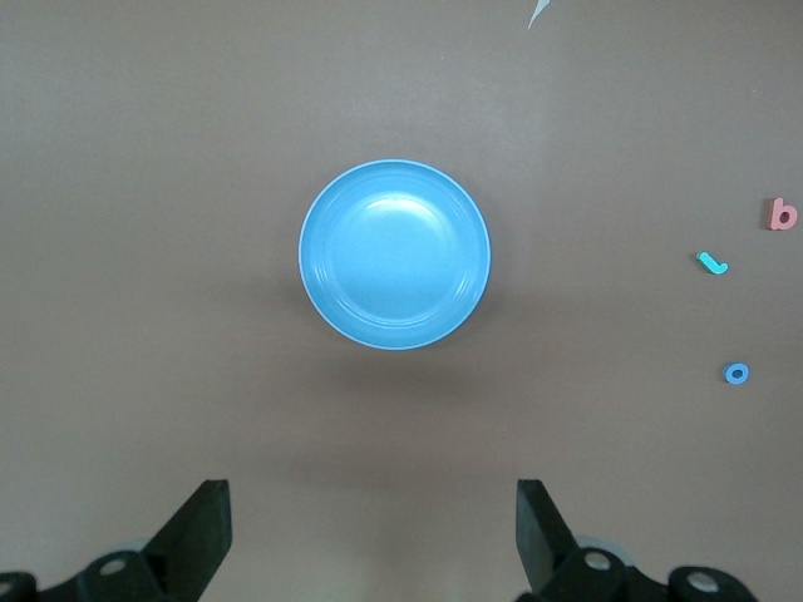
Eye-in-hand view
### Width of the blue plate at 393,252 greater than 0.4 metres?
no

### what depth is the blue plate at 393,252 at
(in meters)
0.518 metres or so.

